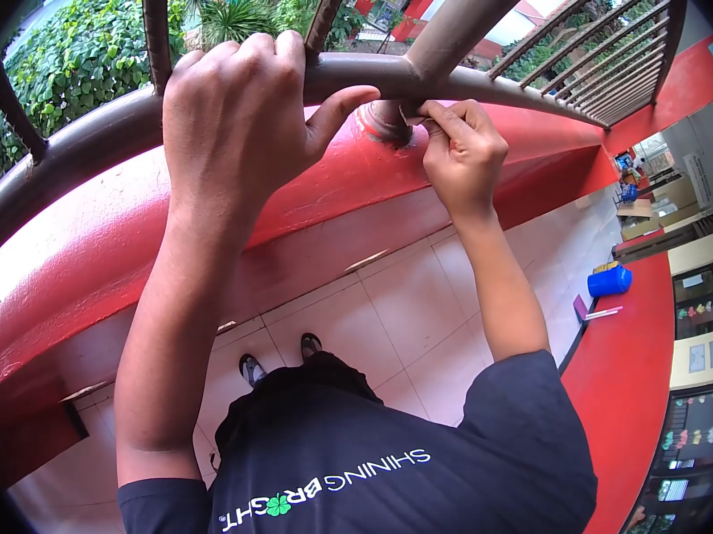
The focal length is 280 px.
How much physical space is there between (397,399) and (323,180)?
152.7 cm

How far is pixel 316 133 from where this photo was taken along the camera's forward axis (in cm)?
15.5

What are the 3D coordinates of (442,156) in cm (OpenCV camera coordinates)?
(8.2, -10.5, 23.6)

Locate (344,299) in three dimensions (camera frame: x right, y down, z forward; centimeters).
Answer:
(-6.5, 17.9, 149.7)

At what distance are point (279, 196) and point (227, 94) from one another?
0.12 meters

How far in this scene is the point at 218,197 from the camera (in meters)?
0.13

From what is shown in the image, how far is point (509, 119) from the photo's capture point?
1.359ft

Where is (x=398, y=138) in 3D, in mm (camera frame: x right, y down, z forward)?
(45, -138, 271)

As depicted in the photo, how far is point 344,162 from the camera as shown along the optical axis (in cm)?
24.9

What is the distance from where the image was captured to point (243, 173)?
13.4cm

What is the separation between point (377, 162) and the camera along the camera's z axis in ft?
0.86

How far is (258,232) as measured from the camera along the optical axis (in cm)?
20.4

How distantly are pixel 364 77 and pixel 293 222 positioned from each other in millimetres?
131

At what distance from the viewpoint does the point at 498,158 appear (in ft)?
0.69

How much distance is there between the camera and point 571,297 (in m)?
2.28
